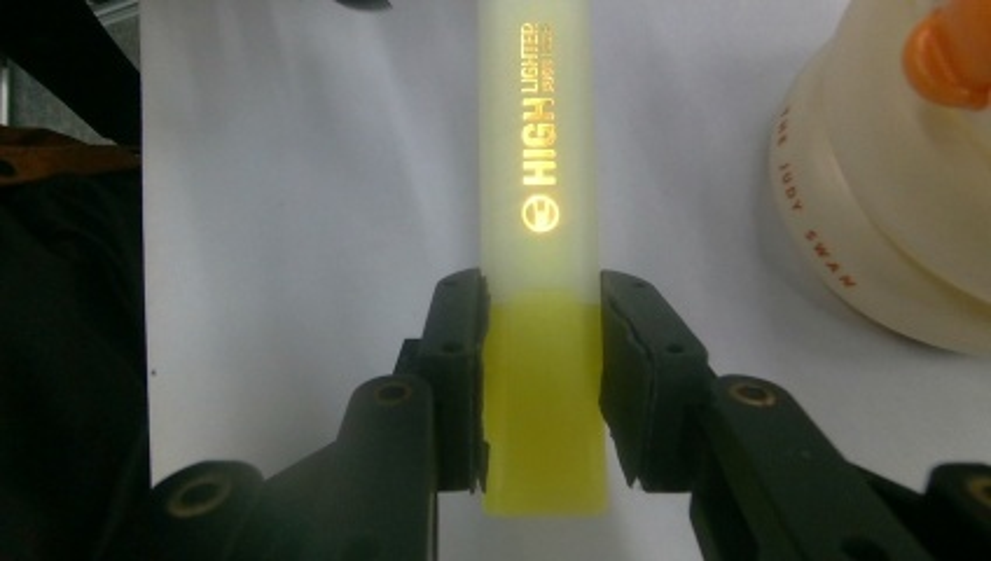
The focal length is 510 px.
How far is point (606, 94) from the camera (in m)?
0.174
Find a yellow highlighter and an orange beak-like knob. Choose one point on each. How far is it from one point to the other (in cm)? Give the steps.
Yellow highlighter: pixel (541, 419), depth: about 8.0 cm
Orange beak-like knob: pixel (947, 45), depth: about 7.8 cm
Offset in the image plane: about 8.5 cm
Depth offset = 8.0 - 7.8 = 0.2 cm
Straight-line distance = sqrt(offset in the image plane^2 + depth offset^2) = sqrt(8.5^2 + 0.2^2) = 8.5 cm
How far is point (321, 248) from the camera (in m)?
0.172
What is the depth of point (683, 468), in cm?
7.3
